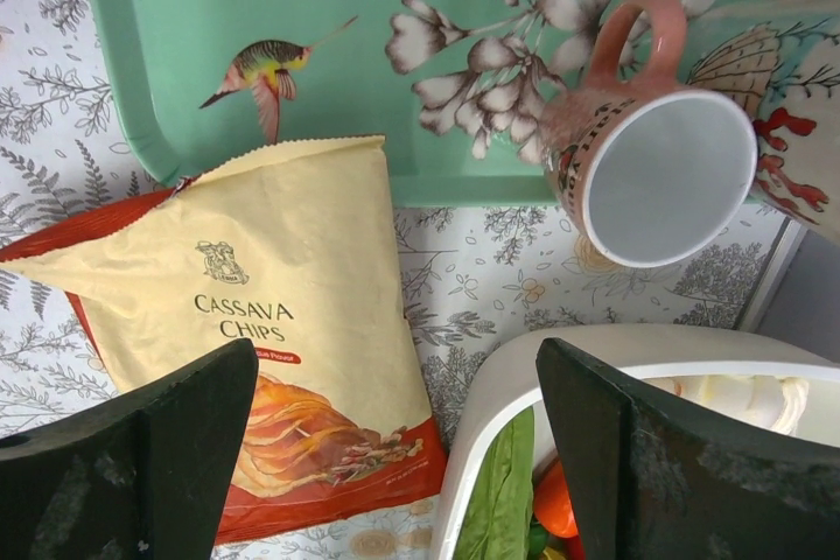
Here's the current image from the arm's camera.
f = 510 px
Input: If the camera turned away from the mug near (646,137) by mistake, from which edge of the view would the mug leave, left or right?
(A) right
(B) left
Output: A
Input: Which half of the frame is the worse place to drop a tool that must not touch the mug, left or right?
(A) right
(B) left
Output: A
